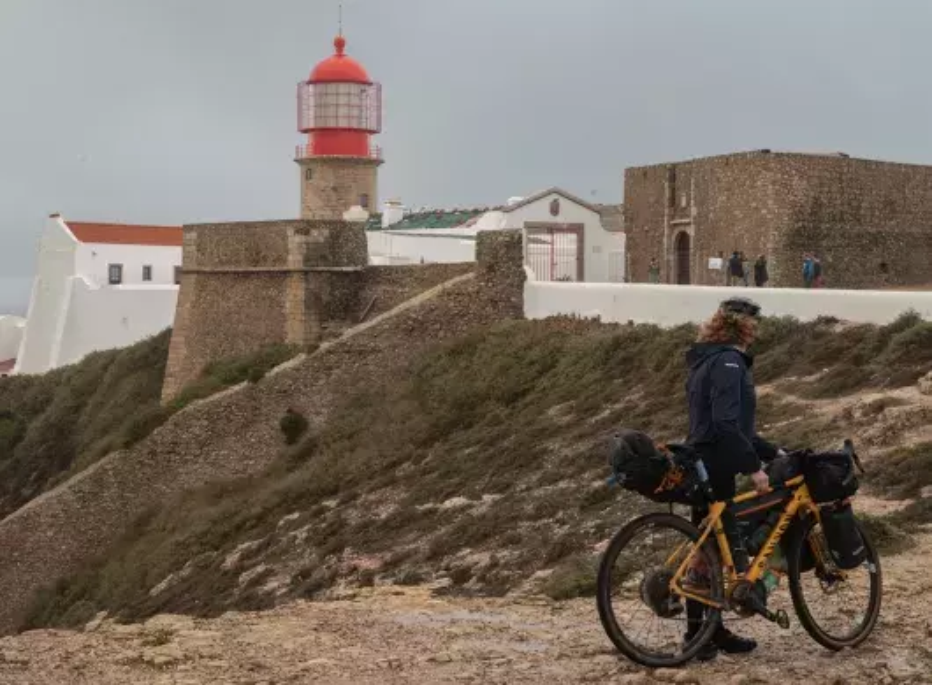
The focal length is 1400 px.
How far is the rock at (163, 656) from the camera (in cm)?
666.2
